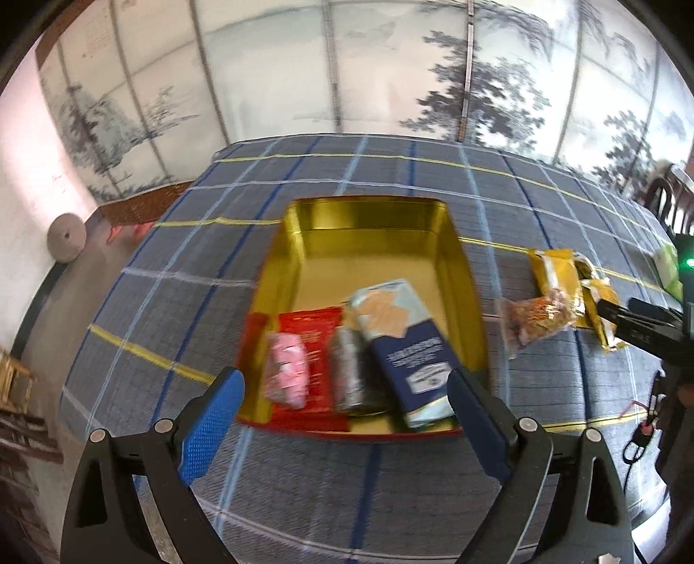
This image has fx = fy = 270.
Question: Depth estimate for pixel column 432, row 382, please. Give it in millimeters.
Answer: Depth: 157 millimeters.

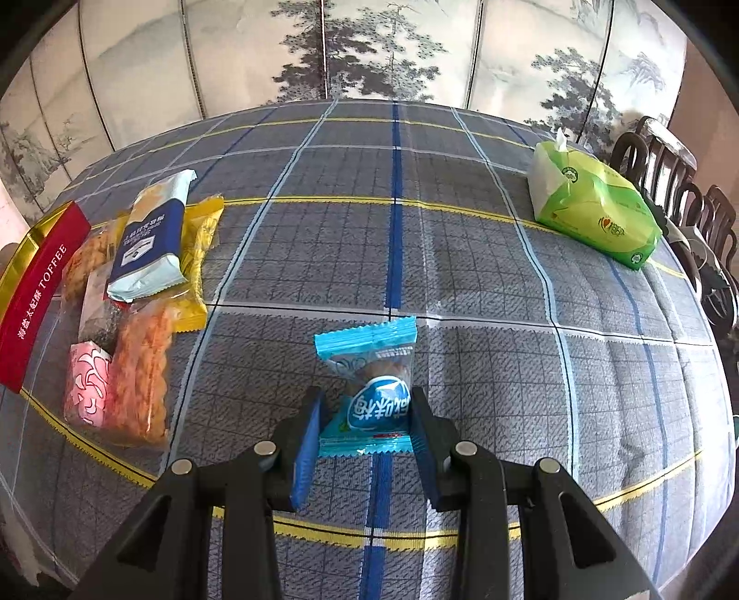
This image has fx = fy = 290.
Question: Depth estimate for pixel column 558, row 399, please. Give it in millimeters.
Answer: Depth: 121 millimeters.

